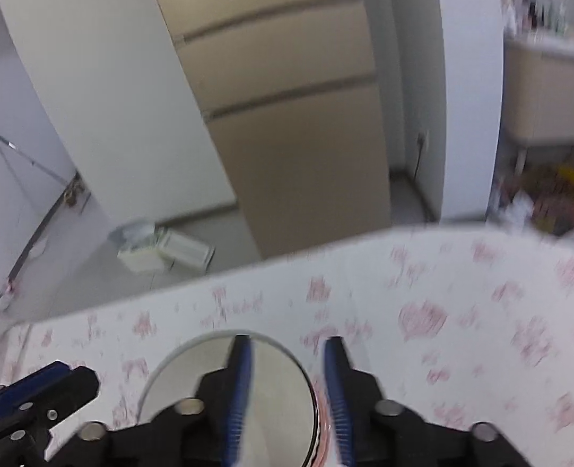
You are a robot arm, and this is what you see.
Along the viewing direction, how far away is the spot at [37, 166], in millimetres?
2342mm
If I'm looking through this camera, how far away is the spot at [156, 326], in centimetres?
33.6cm
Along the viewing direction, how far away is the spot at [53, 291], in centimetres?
165.1cm
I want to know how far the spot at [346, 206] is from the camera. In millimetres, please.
1124mm
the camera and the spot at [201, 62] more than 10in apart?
yes
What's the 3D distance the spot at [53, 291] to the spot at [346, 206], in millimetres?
1819mm
